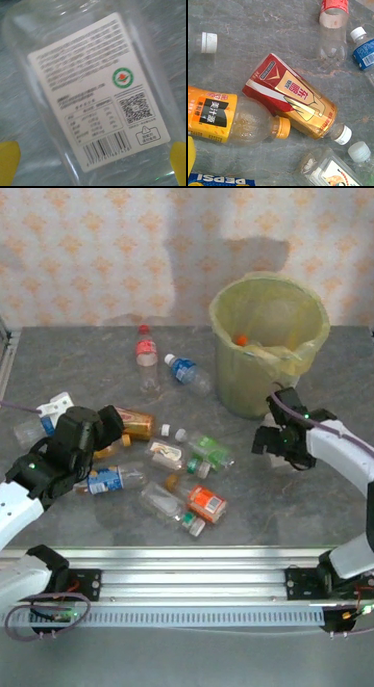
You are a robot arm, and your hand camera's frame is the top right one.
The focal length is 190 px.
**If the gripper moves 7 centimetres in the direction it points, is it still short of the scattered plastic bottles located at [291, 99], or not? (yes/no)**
yes

